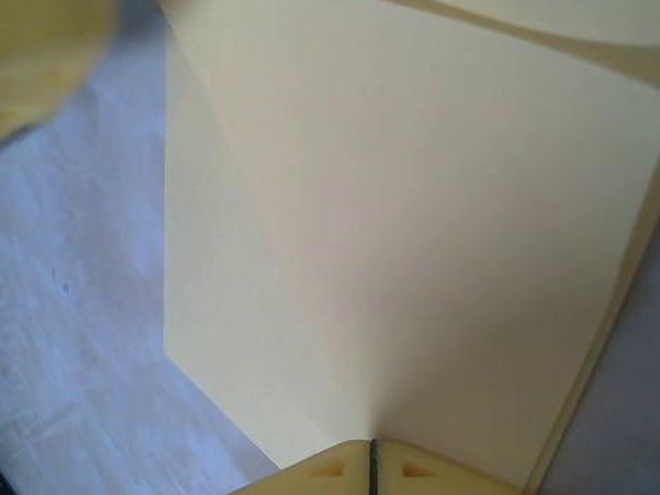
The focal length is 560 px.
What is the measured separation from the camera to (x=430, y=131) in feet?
0.235

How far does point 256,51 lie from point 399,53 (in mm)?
30

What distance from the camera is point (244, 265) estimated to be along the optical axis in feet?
0.361

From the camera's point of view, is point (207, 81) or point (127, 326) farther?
point (127, 326)

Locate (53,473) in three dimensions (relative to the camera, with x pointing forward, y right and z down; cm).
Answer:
(26.8, -13.0, 10.6)

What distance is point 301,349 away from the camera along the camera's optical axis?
10.3 cm

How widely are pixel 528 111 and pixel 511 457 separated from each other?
46mm

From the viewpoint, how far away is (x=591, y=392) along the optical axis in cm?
6.3

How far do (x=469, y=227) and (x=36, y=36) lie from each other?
0.055 m

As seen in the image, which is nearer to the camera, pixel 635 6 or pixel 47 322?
pixel 635 6

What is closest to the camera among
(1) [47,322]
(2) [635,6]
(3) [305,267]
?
(2) [635,6]

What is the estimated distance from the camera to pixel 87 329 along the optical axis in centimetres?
18.4

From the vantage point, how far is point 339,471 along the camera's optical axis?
0.080 metres

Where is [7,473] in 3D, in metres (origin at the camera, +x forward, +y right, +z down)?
(0.354, -0.198, 0.139)

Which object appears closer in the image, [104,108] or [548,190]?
[548,190]

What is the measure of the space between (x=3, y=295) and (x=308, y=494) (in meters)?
0.226

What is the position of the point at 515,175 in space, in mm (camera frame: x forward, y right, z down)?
(64, 22, -9)

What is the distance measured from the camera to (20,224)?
0.209 metres

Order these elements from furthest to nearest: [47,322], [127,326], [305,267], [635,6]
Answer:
[47,322]
[127,326]
[305,267]
[635,6]

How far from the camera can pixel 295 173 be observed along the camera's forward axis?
9.3cm

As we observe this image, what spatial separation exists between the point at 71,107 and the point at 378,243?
107mm

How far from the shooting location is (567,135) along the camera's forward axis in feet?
0.193

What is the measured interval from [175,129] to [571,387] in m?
0.089
